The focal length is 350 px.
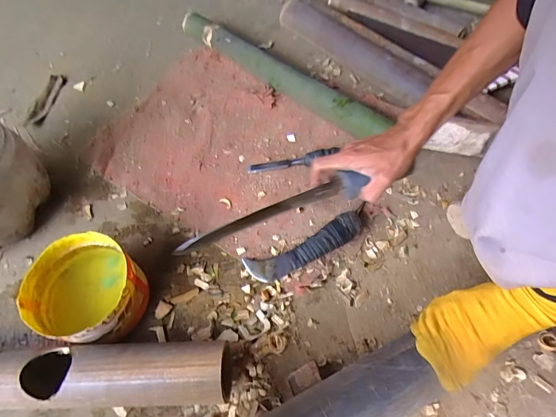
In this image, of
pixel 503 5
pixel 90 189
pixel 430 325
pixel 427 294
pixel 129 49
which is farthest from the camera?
pixel 129 49

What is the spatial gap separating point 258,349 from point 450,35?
793 millimetres

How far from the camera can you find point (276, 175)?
686 mm

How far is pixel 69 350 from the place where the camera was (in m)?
0.487

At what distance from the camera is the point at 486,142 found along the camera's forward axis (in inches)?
25.29

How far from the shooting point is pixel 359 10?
2.907 feet

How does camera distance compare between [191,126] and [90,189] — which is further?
[191,126]

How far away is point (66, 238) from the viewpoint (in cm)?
53.6

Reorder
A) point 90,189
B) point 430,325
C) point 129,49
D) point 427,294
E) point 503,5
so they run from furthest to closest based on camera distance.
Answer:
1. point 129,49
2. point 90,189
3. point 427,294
4. point 430,325
5. point 503,5

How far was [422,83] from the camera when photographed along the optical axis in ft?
2.302

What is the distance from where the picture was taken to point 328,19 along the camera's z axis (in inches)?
33.66

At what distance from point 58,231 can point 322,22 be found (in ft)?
2.415

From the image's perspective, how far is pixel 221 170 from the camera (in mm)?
705

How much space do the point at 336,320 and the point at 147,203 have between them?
1.343 feet

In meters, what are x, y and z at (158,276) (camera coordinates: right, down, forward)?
(-0.204, 0.117, 0.601)

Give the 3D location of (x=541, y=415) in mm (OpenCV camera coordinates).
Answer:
(356, 279, 471)

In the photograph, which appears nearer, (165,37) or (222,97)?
(222,97)

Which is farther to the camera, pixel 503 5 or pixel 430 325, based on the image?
pixel 430 325

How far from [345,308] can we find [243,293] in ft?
0.547

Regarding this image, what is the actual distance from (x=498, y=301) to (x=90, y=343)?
540mm

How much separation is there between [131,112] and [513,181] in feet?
2.583

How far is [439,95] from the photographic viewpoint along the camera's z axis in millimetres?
385

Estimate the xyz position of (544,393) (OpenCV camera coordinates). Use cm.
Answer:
(36.9, 25.6, 48.4)
